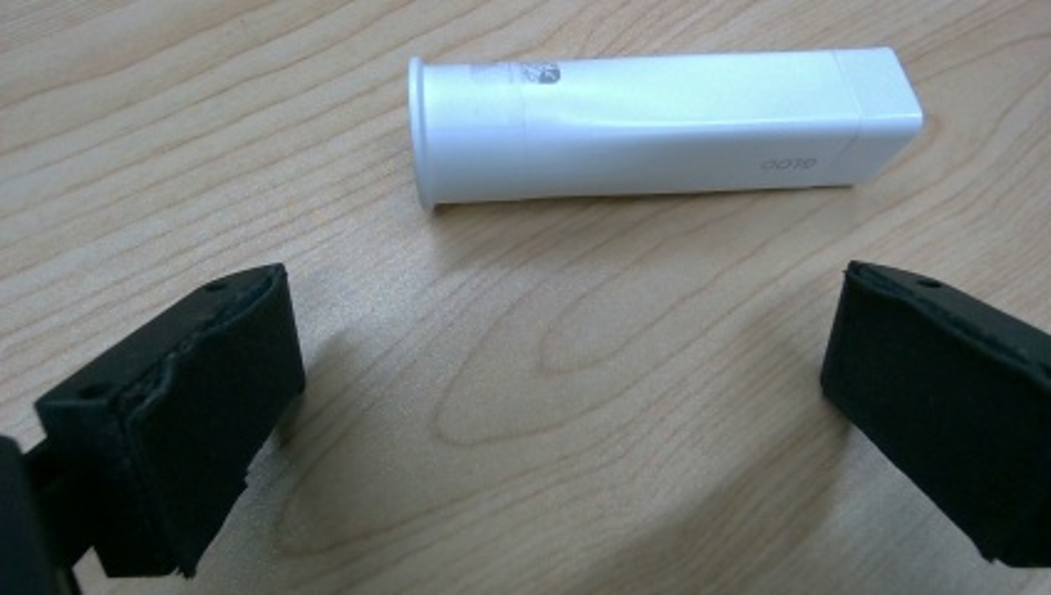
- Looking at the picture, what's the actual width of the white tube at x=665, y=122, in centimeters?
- 2.3 centimeters
